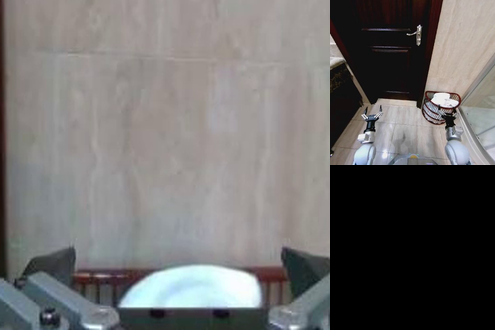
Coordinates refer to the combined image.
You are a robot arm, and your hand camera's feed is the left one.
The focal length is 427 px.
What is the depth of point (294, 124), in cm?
54.2
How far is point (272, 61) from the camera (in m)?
0.530
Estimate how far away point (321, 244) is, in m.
0.561
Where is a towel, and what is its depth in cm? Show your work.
Pixel: (188, 290)
Edge pixels: (130, 286), (260, 286)
Size in the image = 260 - 130 = 130 px
Actual size: about 15.3 cm
Distance from the camera = focal length * actual size / size in the image = 427 * 15.3 / 130 = 50.3 cm
